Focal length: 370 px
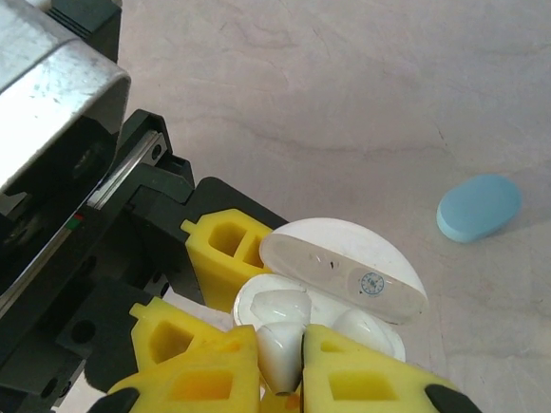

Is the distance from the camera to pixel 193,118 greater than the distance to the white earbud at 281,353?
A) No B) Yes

B)

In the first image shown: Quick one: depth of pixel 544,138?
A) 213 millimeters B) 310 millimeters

B)

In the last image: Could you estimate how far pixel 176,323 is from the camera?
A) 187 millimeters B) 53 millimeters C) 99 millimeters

C)

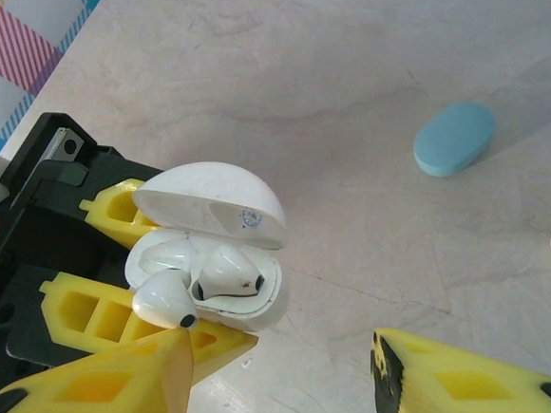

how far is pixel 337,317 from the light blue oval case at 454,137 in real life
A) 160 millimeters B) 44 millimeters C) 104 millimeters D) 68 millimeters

A)

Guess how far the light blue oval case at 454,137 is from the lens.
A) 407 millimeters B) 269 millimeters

B)

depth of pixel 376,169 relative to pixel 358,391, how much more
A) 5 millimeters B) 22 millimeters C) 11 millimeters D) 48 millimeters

D)

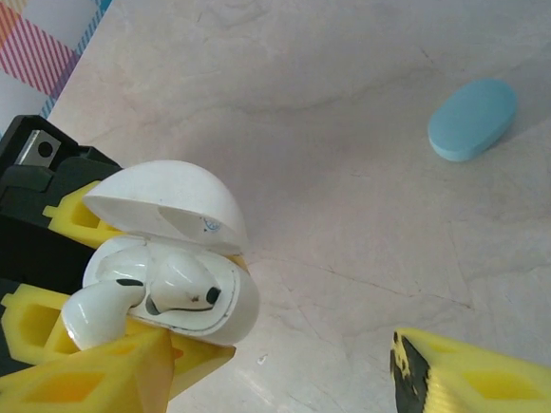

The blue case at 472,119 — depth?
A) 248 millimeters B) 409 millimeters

A)

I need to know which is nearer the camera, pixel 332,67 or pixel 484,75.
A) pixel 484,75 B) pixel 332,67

A)

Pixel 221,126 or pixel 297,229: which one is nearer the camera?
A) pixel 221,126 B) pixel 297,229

B)

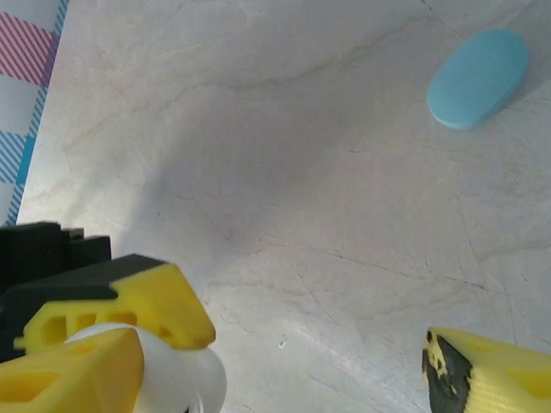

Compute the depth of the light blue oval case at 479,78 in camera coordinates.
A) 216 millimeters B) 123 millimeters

A)

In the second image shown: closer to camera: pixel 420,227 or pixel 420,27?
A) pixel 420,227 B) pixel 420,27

A)

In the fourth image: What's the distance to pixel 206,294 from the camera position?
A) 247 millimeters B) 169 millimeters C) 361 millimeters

C)

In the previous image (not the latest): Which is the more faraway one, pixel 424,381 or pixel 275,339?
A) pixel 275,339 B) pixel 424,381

A)

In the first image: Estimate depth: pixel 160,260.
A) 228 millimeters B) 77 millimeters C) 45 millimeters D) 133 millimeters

D)

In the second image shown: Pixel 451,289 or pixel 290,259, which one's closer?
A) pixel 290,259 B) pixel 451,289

B)

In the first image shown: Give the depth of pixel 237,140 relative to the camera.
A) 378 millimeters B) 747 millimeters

A)

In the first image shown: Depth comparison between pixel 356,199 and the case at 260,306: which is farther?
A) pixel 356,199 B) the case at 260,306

A)

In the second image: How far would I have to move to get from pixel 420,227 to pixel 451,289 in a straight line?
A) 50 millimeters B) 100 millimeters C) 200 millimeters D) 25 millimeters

A)

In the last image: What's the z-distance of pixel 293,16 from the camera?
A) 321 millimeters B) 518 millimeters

A)

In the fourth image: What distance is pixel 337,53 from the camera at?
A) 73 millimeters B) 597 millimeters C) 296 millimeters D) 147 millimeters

C)

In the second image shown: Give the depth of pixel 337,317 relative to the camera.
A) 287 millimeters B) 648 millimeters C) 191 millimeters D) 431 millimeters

A)

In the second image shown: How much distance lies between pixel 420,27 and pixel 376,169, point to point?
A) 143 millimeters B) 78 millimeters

A)

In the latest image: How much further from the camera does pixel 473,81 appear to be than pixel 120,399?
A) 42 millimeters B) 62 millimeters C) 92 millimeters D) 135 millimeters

D)

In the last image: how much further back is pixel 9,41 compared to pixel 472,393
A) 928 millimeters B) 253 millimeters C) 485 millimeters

C)

